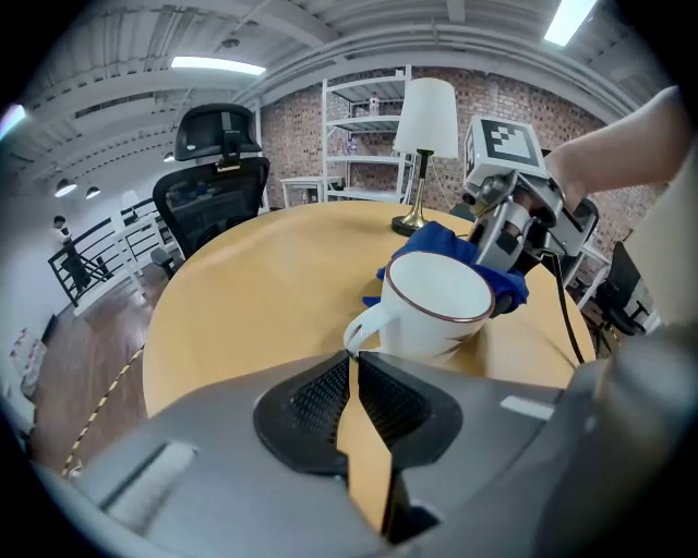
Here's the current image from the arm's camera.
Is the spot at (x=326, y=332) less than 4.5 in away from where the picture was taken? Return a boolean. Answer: False
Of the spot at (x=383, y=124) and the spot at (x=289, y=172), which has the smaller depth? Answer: spot at (x=383, y=124)
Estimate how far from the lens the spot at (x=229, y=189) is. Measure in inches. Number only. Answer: 20.4
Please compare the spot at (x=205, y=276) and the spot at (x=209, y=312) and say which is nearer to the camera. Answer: spot at (x=209, y=312)
